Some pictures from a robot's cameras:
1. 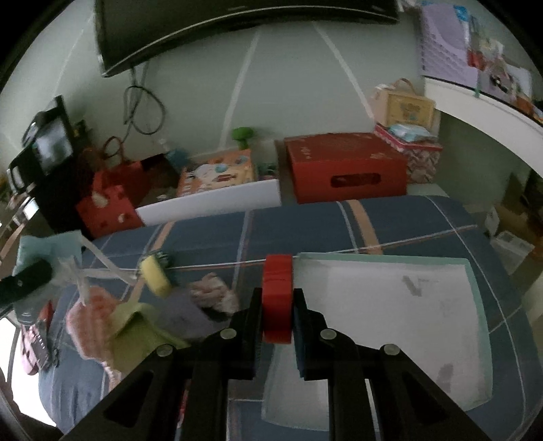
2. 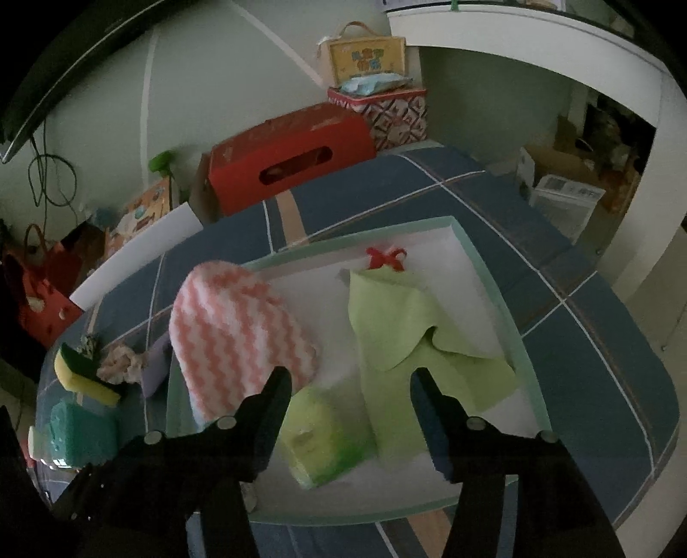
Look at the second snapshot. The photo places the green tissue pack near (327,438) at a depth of 15.3cm.
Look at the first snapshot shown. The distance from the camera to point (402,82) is 45.8cm.
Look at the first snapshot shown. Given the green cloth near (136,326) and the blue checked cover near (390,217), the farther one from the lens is the blue checked cover.
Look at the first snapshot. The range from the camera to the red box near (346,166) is 49.3cm.
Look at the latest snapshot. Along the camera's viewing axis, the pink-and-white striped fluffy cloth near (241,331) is 18.1cm out.
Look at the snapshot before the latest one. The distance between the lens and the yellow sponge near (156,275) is 22.6cm.
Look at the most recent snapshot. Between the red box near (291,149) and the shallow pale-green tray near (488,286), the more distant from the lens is the red box.
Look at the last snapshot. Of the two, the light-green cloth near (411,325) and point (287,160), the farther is point (287,160).
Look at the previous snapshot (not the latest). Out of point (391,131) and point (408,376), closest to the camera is point (408,376).
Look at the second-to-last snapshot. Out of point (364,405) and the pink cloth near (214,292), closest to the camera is point (364,405).
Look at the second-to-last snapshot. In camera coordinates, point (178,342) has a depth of 19.8cm.
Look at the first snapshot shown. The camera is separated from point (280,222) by 41.3cm.
